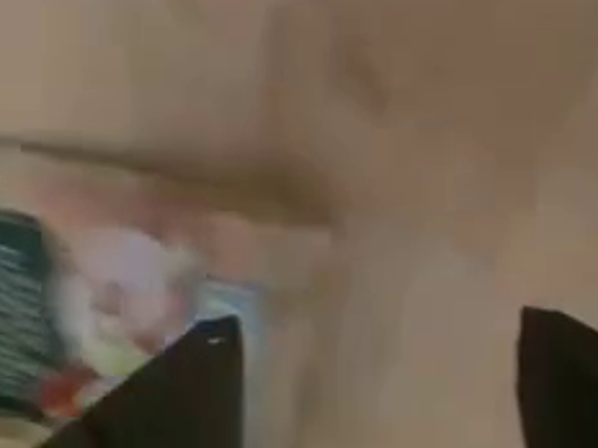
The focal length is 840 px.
The camera depth at pixel (354, 60) is 0.14 meters.
The camera depth at pixel (251, 323) is 0.17 meters.
The camera depth at pixel (318, 78) is 0.14 meters.
The camera depth at pixel (501, 140) is 0.14 meters.
The camera depth at pixel (119, 315) is 0.17 meters.
The camera depth at pixel (235, 271) is 0.16 meters.
The distance between the camera and pixel (166, 438) comes out to 0.07 meters.
